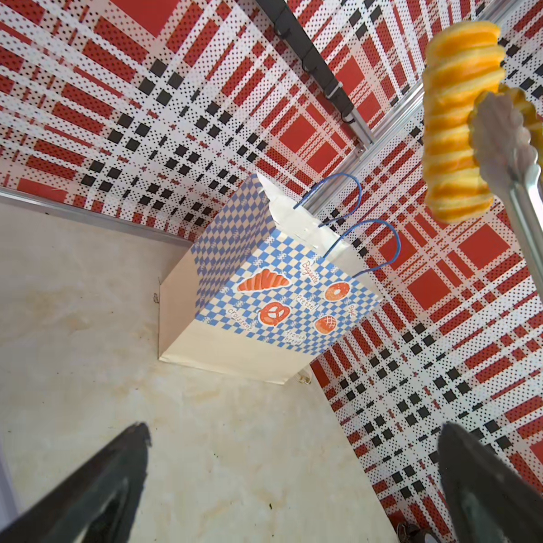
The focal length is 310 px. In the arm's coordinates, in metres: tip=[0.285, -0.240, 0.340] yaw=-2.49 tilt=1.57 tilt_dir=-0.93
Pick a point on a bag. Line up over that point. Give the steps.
Bag: pixel (267, 291)
Spot straight below the gripper: below the image
Offset right in the image ≈ 0.076 m
Offset up in the image ≈ 0.323 m
Image right, in the arm's axes = (cos(yaw), sin(yaw)) = (cos(-2.49), sin(-2.49)) = (-0.795, -0.606)
Image up, in the arm's axes = (-sin(yaw), cos(yaw)) = (0.606, -0.795)
Move = offset right × image right + offset up × image up = 0.076 × (-0.795, -0.606) + 0.323 × (0.606, -0.795) = (0.135, -0.303) m
Goal = tip + move = (0.285, -0.240) + (0.135, -0.303) = (0.420, -0.543) m
Length of the move = √(0.135² + (-0.303)²) = 0.332 m
Lined up already (within 0.02 m)? 0.332 ≥ 0.02, so no
